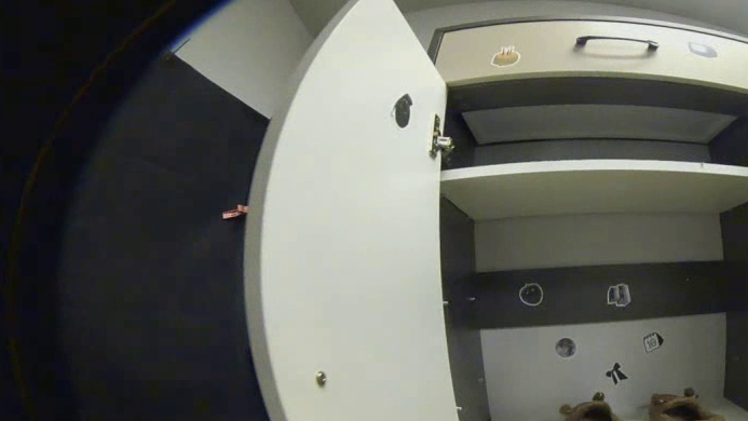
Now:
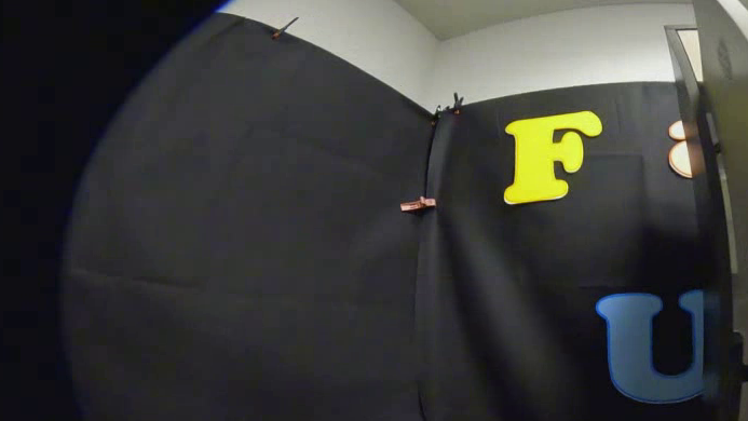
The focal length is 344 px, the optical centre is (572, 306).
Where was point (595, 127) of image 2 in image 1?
hidden
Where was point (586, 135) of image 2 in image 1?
hidden
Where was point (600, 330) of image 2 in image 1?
hidden
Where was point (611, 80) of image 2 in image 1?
hidden
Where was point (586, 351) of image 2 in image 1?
hidden
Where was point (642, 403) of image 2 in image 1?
hidden
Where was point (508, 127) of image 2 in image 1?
hidden
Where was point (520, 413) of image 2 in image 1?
hidden
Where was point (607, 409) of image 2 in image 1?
hidden
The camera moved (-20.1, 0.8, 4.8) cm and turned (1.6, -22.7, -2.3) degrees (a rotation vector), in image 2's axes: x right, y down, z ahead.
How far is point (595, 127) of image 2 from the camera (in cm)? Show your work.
Match in image 1: hidden, so can't triangulate
Depth ≈ 91.2 cm
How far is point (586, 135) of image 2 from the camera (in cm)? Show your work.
Match in image 1: hidden, so can't triangulate
Depth ≈ 91.7 cm
